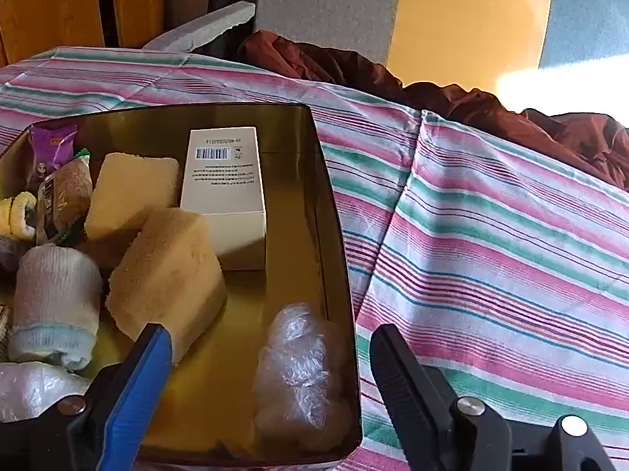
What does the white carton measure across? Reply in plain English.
My estimate is 51 mm.
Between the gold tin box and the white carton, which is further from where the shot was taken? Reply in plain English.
It would be the white carton.
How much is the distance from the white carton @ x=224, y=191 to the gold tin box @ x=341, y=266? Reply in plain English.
I get 85 mm.
